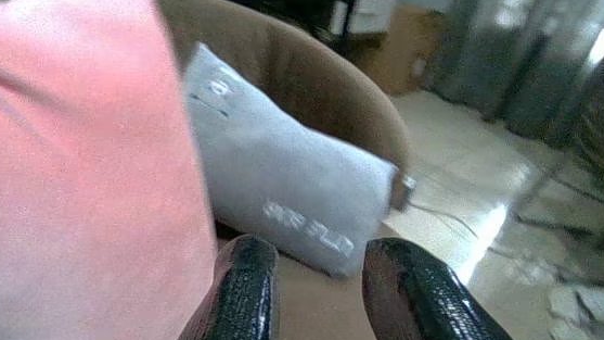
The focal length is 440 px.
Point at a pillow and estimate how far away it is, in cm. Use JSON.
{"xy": [287, 185], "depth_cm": 66.3}
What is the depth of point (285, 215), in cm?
66.6
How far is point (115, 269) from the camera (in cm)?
32.2
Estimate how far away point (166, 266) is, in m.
0.36
